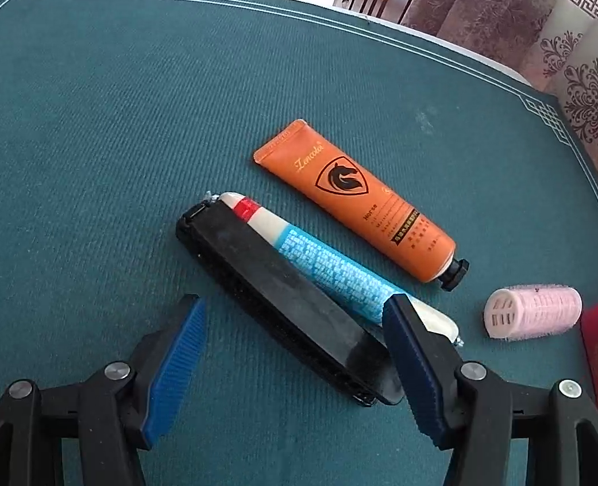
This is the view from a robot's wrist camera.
How far off is the pink hair roller @ x=533, y=309 from whoever took this picture?
Answer: 0.145 meters.
Determine whether the spot at pixel x=336, y=415 or the spot at pixel x=236, y=6 is closer to the camera.
Answer: The spot at pixel x=336, y=415.
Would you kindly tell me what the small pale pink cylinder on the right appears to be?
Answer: It appears to be a hair roller.
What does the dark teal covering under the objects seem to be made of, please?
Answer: Ribbed fabric, it seems
In this picture, how far from the camera is the black comb @ x=286, y=297?
Answer: 0.123 meters.
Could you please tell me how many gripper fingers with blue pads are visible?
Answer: There are two gripper fingers with blue pads.
How far does the camera sit from the orange tube @ x=355, y=201?
Answer: 0.156 meters.
